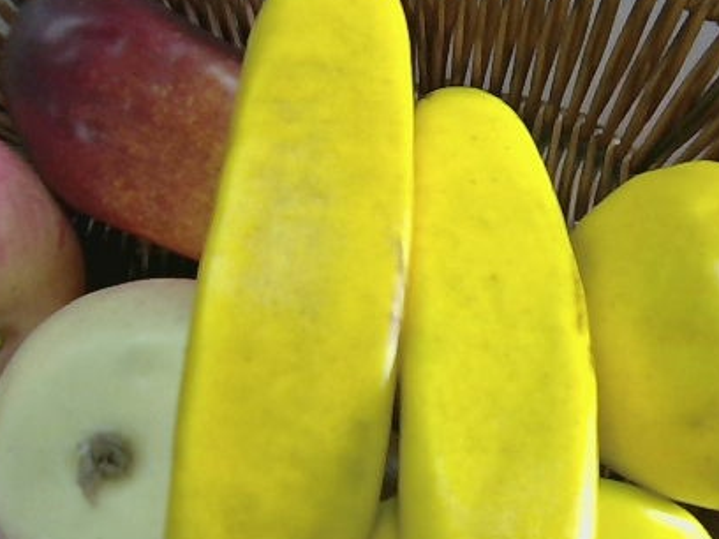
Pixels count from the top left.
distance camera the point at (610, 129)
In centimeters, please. About 22.7 centimeters from the camera.
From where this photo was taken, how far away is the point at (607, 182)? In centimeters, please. 22.9 centimeters from the camera.
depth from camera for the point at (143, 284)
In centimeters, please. Approximately 19.4 centimeters.
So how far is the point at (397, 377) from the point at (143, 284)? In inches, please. Best guess: 3.0 inches.
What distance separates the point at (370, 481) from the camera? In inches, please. Maybe 5.5 inches.
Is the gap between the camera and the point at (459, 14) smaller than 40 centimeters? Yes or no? Yes
